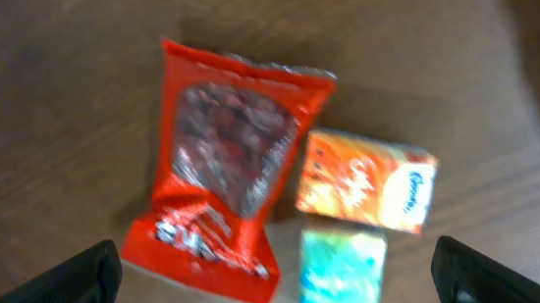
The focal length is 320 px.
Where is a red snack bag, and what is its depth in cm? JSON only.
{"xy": [242, 108], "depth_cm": 19.0}
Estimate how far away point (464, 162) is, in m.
0.20
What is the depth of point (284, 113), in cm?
18.6
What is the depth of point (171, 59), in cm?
20.3
